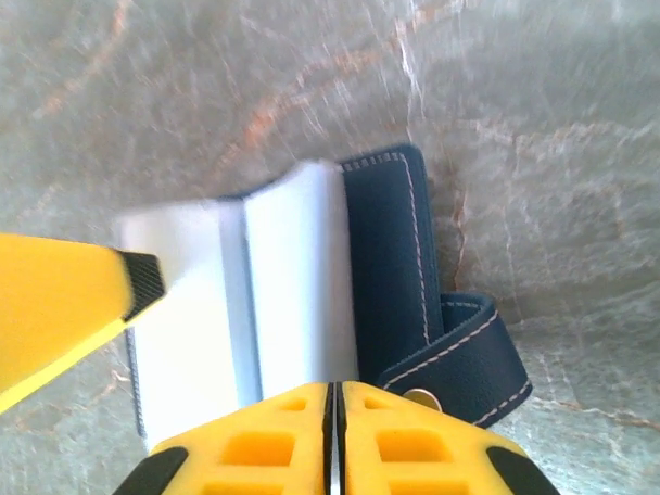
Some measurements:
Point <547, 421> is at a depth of 11.1 centimeters.
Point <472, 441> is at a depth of 6.5 centimeters.
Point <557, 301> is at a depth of 10.8 centimeters.
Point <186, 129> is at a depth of 18.4 centimeters.
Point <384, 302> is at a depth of 12.6 centimeters.
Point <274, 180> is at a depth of 15.8 centimeters.
